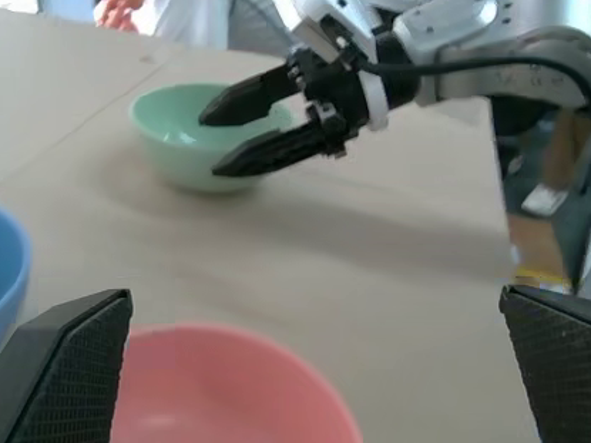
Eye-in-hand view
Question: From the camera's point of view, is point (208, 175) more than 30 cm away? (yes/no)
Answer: yes

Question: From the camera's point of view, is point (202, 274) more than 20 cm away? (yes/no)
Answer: yes

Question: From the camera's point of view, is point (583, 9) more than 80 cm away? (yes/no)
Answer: no

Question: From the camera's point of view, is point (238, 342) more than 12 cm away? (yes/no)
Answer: yes

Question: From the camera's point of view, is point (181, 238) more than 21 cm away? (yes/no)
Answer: yes

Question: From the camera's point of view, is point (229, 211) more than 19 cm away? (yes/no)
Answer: yes

